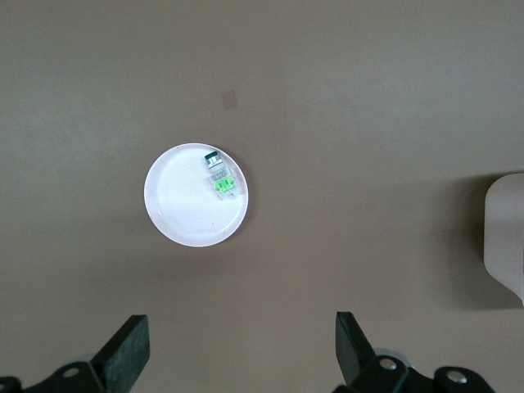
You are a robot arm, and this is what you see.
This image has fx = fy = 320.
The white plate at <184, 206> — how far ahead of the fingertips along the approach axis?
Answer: The approach-axis offset between the TCP and the white plate at <184, 206> is 0.415 m.
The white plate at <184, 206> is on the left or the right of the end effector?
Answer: To center on the white plate at <184, 206>, the arm must translate left.
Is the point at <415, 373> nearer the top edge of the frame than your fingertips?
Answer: No.
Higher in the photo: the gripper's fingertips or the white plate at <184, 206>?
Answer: The white plate at <184, 206> is higher in the photo.
